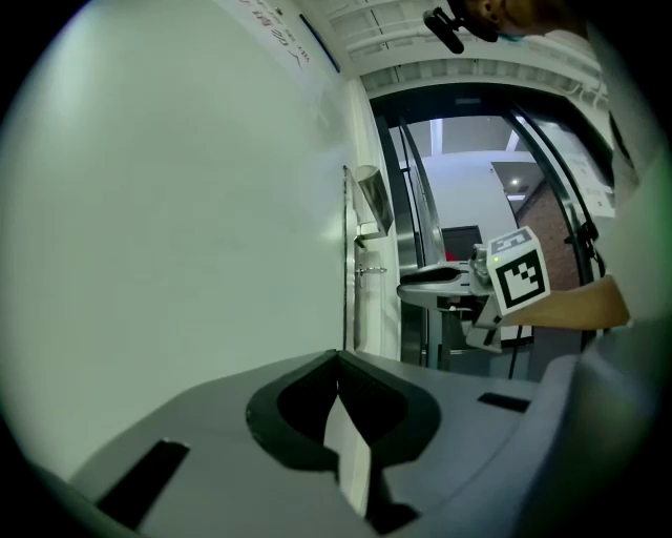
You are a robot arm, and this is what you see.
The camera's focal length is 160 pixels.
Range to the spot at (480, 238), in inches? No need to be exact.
Depth: 89 in.
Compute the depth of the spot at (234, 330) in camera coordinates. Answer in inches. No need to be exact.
I'd estimate 3 in.
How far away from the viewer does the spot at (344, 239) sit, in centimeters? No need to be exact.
24 cm.
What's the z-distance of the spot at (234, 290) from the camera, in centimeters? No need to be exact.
The depth is 9 cm.
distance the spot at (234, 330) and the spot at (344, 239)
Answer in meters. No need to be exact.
They're about 0.19 m apart.
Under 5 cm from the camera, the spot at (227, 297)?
no
